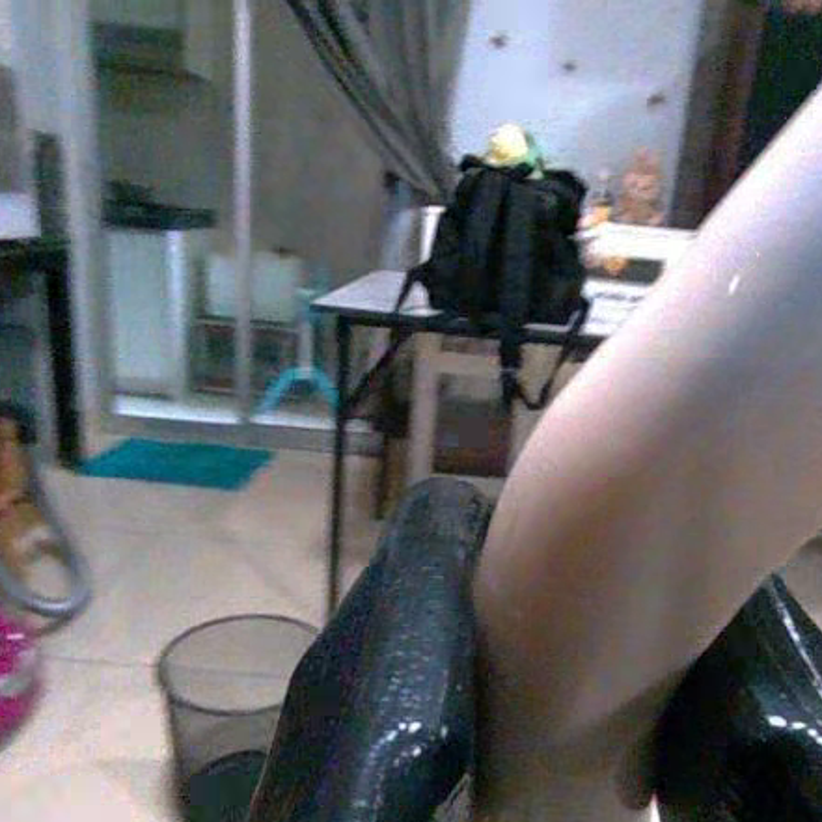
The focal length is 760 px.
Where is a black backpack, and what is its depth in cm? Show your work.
Position in the image: (507, 224)
Edges: (434, 238), (586, 311)
Span in the image = √((586 − 434)² + (311 − 238)²) = 169 px
Actual span ≈ 26.6 cm
Depth = focal length × actual span ÷ span in the image = 760 × 26.6 ÷ 169 = 119.6 cm
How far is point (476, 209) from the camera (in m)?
1.099
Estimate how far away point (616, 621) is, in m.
0.061
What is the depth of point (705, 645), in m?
0.065
